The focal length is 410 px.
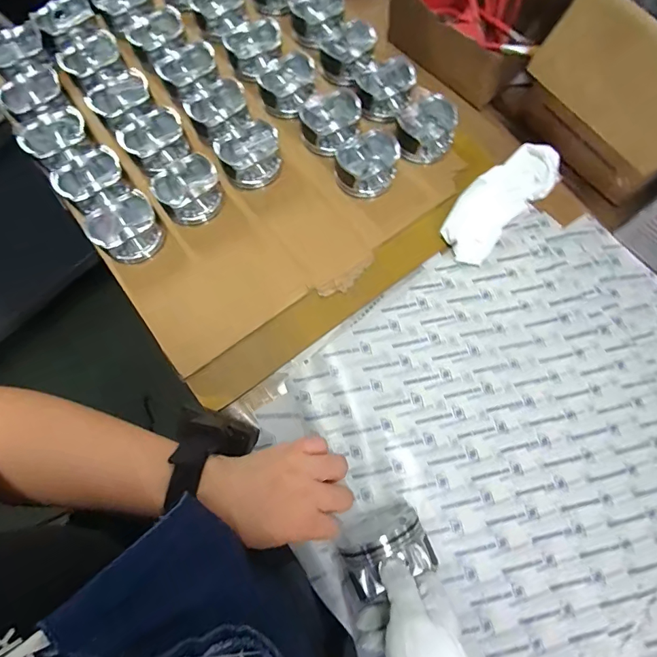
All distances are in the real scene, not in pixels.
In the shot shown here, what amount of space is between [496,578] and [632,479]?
0.190m

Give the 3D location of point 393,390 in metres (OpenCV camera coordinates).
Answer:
(0.075, 0.071, 0.469)

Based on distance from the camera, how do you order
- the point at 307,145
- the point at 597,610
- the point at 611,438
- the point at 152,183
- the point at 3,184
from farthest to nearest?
the point at 3,184 → the point at 307,145 → the point at 152,183 → the point at 611,438 → the point at 597,610

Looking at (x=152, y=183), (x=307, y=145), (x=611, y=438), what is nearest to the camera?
(x=611, y=438)

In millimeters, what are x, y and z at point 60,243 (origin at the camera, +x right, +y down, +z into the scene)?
(-644, -203, 973)

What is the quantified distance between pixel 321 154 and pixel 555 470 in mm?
491

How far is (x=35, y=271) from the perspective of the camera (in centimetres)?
98.8

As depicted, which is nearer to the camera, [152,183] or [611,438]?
[611,438]

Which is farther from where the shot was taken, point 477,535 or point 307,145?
point 307,145

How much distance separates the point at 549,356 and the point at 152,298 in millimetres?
495

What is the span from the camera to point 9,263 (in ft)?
3.091

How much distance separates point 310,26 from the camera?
2.004 ft

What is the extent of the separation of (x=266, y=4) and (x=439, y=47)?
281 millimetres

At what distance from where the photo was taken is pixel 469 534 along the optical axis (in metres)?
0.427

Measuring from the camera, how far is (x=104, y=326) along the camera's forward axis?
3.934 ft

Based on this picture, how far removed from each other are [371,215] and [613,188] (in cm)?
32.8

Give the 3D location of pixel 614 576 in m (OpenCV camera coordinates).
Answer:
(0.295, 0.256, 0.418)

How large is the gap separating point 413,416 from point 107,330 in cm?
106.0

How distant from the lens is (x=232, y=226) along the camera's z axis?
533 mm

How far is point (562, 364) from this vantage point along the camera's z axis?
0.486m

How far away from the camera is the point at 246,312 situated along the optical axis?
0.506 meters

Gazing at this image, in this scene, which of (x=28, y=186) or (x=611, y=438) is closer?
(x=611, y=438)

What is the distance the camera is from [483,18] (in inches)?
22.85
